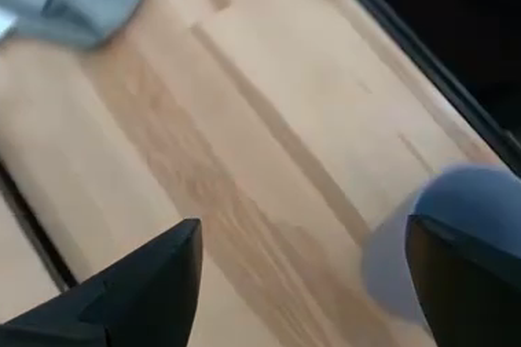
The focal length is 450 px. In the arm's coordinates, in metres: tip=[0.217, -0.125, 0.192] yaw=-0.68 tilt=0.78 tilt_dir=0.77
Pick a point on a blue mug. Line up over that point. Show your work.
Blue mug: at (494, 212)
Where the gripper would land: (243, 315)
Gap right in the image: about 0.146 m
Gap up in the image: about 0.053 m
Image right, in the arm's axes = (cos(yaw), sin(yaw)) = (cos(-0.68), sin(-0.68)) = (0.778, -0.629)
Image up, in the arm's axes = (-sin(yaw), cos(yaw)) = (0.629, 0.778)
Move = gap right * image right + gap up * image up = 0.146 * (0.778, -0.629) + 0.053 * (0.629, 0.778) = (0.147, -0.051) m
Target = tip + move = (0.217, -0.125) + (0.147, -0.051) = (0.364, -0.176) m
Length of the move = sqrt(0.147^2 + (-0.051)^2) = 0.156 m
Lined up already (within 0.02 m)? 0.156 >= 0.02, so no
